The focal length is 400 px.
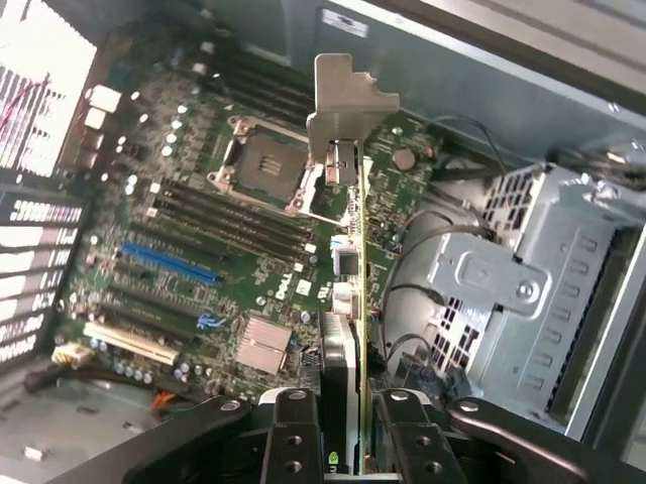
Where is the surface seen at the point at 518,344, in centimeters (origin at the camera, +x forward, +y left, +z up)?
(30.2, -15.0, -7.5)

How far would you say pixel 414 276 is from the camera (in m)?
0.388

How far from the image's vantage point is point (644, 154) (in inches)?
10.74

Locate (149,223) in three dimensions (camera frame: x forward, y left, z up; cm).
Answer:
(36.7, 16.0, 2.2)

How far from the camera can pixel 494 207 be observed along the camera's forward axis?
0.369 metres

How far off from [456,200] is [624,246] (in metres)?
0.142

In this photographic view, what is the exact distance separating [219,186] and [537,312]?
289 mm

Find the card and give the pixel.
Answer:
(354, 292)

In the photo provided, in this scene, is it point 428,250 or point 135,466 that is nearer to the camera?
point 135,466

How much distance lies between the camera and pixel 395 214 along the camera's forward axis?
1.231 ft

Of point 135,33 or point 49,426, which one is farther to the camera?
point 135,33

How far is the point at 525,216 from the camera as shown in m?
0.308

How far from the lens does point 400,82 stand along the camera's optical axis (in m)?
0.313

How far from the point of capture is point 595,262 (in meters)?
0.302

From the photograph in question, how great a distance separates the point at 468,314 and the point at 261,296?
0.607ft

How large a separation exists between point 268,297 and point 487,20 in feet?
0.896

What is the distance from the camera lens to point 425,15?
22.2 centimetres

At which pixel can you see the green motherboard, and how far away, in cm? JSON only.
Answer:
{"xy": [201, 221], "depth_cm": 36.7}
